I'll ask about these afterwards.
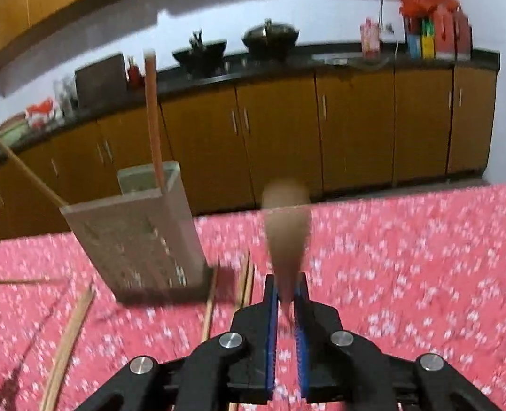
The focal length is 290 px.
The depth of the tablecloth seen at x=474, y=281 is 25.0 cm.
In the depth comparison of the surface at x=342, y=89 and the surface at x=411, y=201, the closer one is the surface at x=411, y=201.
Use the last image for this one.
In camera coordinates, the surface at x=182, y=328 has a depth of 28.3 cm.
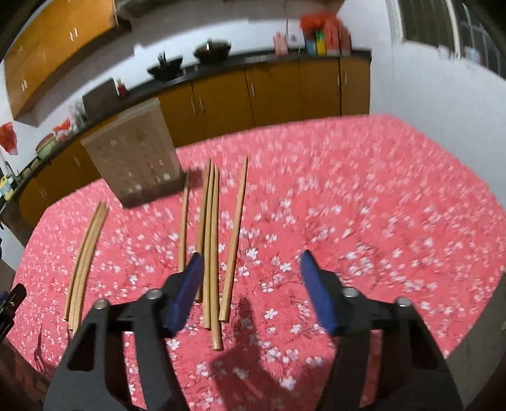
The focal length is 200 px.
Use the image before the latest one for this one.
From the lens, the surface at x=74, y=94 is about 171.8 cm away.
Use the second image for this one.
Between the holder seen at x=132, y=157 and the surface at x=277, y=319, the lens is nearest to the surface at x=277, y=319.
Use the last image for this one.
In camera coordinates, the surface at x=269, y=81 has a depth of 119.7 cm.
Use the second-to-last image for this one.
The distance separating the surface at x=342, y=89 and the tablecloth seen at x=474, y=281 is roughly 122.1 cm.
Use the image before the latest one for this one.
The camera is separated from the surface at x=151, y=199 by 24.3 cm.
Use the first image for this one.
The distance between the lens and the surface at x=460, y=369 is 17.2 cm.
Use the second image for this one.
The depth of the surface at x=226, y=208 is 24.7 cm.
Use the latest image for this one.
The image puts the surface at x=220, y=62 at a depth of 123.4 cm.
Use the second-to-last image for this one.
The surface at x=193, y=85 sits 127.6 cm from the camera.
